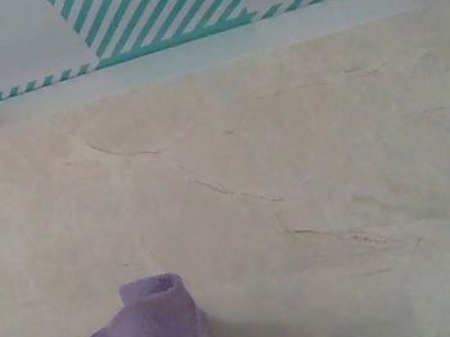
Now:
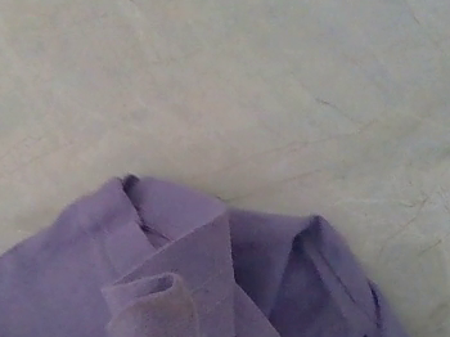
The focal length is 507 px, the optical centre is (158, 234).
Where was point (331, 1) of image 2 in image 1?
[341, 301]
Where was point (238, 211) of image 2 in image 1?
out of view
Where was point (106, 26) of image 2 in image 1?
[125, 273]
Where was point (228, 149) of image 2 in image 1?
out of view
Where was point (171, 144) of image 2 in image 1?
out of view
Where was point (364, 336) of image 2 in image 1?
out of view
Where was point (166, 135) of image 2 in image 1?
out of view
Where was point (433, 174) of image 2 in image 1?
out of view
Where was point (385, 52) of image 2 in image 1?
out of view
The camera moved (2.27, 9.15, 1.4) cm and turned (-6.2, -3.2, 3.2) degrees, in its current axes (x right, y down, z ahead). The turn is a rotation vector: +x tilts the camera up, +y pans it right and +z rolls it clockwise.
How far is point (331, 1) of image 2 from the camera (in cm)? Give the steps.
Match in image 1: (341, 301)
Lens distortion: small
Without the rotation = (341, 301) rotated by (6.2, 3.2, -3.2) degrees = (374, 235)
Disparity in y = 235 - 1 = 234 px
Pixels from centre = 235 - 234 = 1 px
Depth = (focal length * move down - pixels from centre * move ahead) / disparity = (507 * 9.15 - 1 * 1.4) / 234 = (4639.05 - 1.4) / 234 = 4637.65 / 234 = 19.8 cm
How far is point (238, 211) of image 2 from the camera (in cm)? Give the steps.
Match in image 1: out of view, so can't triangulate
Depth by eye: about 20.0 cm
